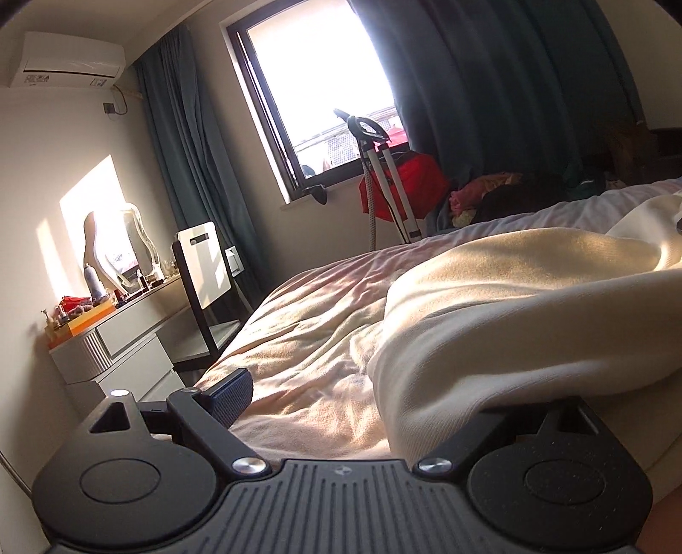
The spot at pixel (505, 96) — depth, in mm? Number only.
1268
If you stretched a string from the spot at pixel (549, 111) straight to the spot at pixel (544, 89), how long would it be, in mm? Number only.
133
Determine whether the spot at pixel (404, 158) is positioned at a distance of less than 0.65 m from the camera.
No
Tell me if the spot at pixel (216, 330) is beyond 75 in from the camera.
No
